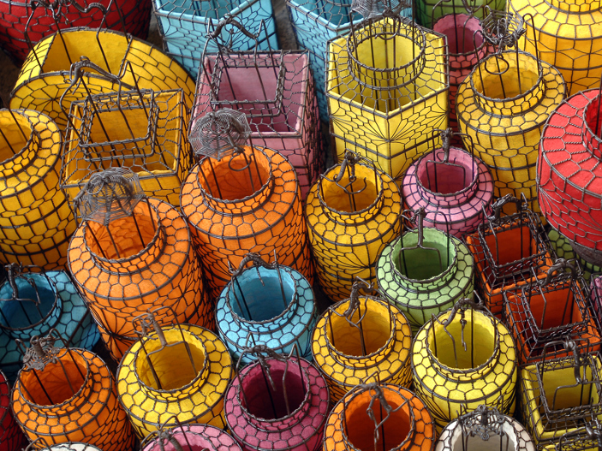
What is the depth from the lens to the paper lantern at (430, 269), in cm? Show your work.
Opposite edges: (402, 235), (472, 297)
Real size across the view ≈ 13.2 cm
Size in pixels = sqrt((472 - 402)^2 + (297 - 235)^2) = 94 px
Focal length ≈ 1260 px
Distance = focal length * real size / size in pixels = 1260 * 13.2 / 94 = 176.9 cm
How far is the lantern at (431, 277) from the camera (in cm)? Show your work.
Opposite edges: (404, 232), (471, 298)
Real size across the view ≈ 13.1 cm
Size in pixels = sqrt((471 - 404)^2 + (298 - 232)^2) = 94 px
Distance = focal length * real size / size in pixels = 1260 * 13.1 / 94 = 175.6 cm
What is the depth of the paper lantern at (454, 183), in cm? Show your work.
Opposite edges: (418, 158), (481, 222)
Real size across the view ≈ 13.2 cm
Size in pixels = sqrt((481 - 418)^2 + (222 - 158)^2) = 90 px
Distance = focal length * real size / size in pixels = 1260 * 13.2 / 90 = 184.8 cm
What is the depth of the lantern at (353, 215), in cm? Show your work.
Opposite edges: (347, 149), (347, 297)
Real size across the view ≈ 21.2 cm
Size in pixels = 297 - 149 = 148 px
Distance = focal length * real size / size in pixels = 1260 * 21.2 / 148 = 180.5 cm
